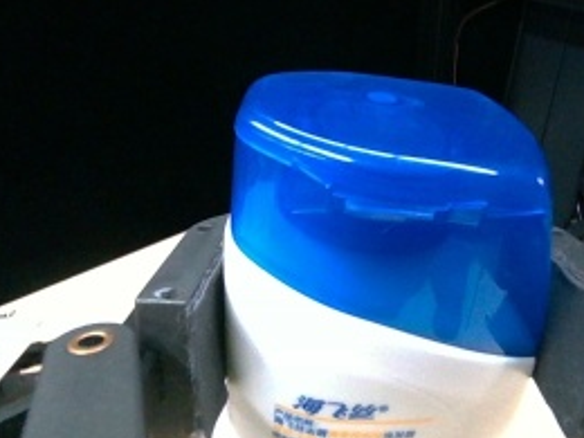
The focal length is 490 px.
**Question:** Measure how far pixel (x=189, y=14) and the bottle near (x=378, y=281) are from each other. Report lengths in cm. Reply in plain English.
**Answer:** Roughly 83.4 cm in a straight line.

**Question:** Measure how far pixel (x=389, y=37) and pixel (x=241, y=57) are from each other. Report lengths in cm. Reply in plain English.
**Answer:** Roughly 40.9 cm in a straight line.

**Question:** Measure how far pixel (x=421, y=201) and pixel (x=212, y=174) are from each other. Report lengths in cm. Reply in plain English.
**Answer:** Roughly 94.0 cm in a straight line.

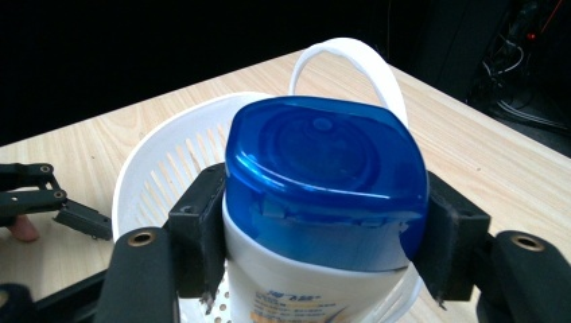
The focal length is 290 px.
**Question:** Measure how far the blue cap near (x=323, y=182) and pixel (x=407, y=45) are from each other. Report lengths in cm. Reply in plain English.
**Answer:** Roughly 136.2 cm in a straight line.

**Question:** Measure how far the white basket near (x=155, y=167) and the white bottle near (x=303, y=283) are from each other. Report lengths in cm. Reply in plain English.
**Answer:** Roughly 13.2 cm in a straight line.

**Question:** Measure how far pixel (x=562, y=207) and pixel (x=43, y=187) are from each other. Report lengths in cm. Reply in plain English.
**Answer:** Roughly 41.8 cm in a straight line.

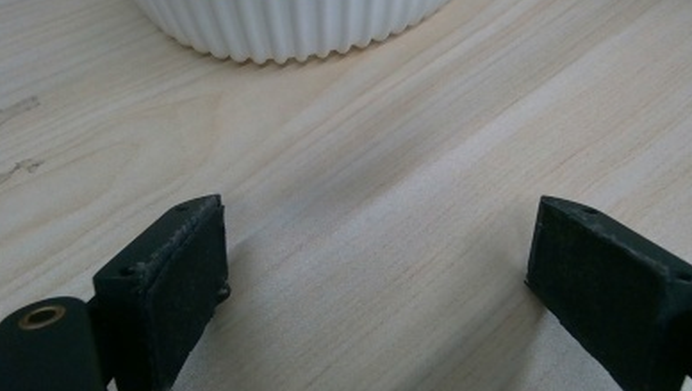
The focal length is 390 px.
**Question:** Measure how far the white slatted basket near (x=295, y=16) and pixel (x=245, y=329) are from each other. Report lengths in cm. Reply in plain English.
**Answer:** Roughly 9.4 cm in a straight line.

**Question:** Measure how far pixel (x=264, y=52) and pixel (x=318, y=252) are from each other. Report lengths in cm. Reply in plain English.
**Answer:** Roughly 7.3 cm in a straight line.

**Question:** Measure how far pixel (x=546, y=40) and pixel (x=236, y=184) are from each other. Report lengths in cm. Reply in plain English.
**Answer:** Roughly 13.0 cm in a straight line.

